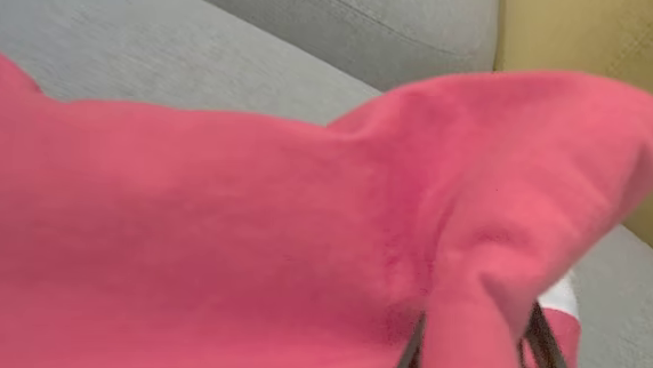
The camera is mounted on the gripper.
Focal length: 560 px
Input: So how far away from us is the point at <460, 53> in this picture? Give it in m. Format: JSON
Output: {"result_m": 0.480}
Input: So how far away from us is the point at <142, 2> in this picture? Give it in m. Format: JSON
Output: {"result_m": 0.316}
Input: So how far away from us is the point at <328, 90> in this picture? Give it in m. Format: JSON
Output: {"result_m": 0.336}
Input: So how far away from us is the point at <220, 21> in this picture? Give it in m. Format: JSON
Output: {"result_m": 0.335}
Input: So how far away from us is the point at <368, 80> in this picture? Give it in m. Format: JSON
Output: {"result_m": 0.457}
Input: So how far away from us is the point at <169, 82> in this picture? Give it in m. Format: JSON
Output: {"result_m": 0.275}
